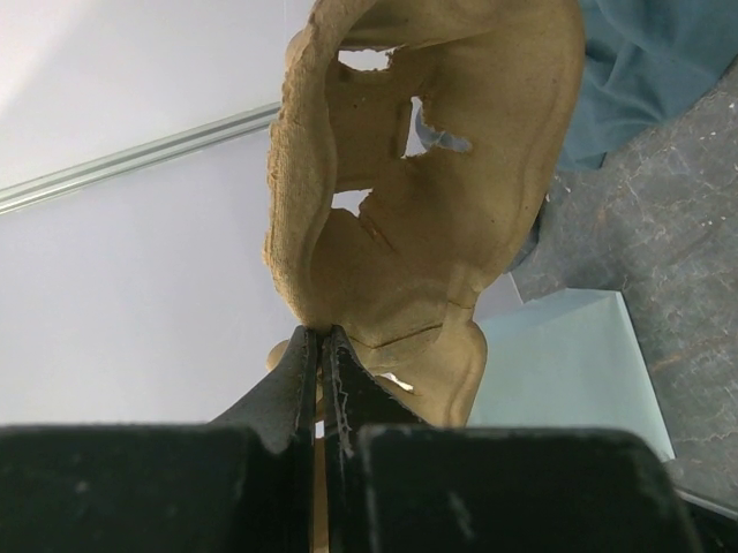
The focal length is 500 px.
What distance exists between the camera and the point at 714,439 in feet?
1.77

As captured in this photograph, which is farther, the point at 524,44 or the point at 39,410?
the point at 39,410

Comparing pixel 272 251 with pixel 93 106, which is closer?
pixel 272 251

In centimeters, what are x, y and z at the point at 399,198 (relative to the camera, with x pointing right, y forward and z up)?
(1.0, 16.8, 2.6)

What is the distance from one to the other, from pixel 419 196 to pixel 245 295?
731 millimetres

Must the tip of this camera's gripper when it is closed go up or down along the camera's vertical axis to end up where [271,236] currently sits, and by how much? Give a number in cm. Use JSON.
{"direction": "up", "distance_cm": 2.7}

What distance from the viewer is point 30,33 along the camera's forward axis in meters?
0.54

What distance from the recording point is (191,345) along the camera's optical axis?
0.83 metres

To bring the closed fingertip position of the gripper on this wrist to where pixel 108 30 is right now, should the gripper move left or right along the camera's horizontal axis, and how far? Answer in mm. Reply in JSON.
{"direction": "left", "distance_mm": 301}

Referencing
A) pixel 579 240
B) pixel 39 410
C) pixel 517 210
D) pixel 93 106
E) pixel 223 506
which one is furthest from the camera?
pixel 39 410

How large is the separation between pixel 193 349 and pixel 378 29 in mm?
796

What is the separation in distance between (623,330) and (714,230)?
180mm

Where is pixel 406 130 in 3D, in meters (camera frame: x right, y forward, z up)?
(0.012, 0.162, 0.047)

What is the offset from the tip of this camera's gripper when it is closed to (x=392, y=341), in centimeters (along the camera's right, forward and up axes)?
(2.2, 0.8, -0.3)

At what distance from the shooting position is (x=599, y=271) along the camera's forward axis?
0.62 metres

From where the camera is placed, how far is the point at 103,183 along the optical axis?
841mm

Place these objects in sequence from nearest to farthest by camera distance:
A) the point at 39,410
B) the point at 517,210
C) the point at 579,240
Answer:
1. the point at 517,210
2. the point at 579,240
3. the point at 39,410

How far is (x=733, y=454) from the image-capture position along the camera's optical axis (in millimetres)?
523

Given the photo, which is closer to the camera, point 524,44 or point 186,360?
point 524,44

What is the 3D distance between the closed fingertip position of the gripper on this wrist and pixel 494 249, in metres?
0.06

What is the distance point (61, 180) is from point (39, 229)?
0.10m

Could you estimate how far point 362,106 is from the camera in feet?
0.48

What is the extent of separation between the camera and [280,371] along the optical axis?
10.3cm

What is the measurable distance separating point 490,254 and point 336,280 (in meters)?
0.05

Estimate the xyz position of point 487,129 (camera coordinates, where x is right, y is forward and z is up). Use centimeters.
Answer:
(3.6, 15.5, 4.5)

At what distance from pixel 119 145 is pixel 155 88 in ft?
0.55

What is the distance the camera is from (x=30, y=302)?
31.53 inches
